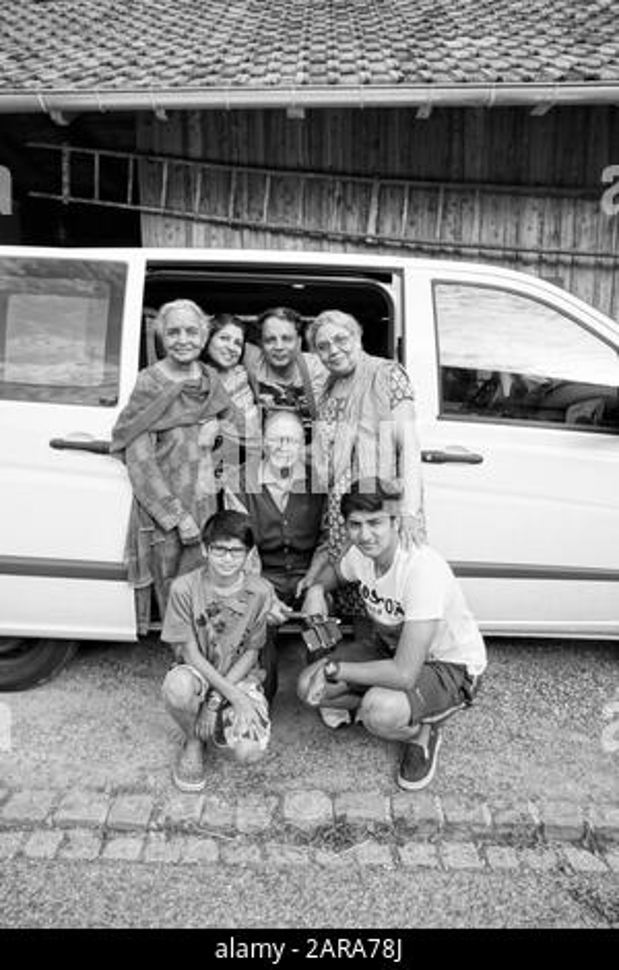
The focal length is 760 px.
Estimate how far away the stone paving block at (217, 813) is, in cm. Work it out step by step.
Endpoints: (216, 796), (216, 830)
Physical span ≈ 10.3 cm
Span in the image = 830 - 796 = 34 px
Distance = focal length × physical span / span in the image = 760 × 10.3 / 34 = 230.2 cm
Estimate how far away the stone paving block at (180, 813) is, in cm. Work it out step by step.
Endpoints: (160, 810), (202, 810)
Physical span ≈ 13.0 cm
Span in the image = 202 - 160 = 42 px
Distance = focal length × physical span / span in the image = 760 × 13.0 / 42 = 235.2 cm
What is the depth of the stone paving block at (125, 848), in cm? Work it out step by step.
Endpoints: (104, 848), (142, 849)
Physical span ≈ 11.2 cm
Span in the image = √((142 - 104)² + (849 - 848)²) = 38 px
Distance = focal length × physical span / span in the image = 760 × 11.2 / 38 = 224.0 cm
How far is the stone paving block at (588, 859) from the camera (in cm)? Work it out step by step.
Endpoints: (563, 858), (607, 865)
Physical span ≈ 12.8 cm
Span in the image = √((607 - 563)² + (865 - 858)²) = 45 px
Distance = focal length × physical span / span in the image = 760 × 12.8 / 45 = 216.2 cm
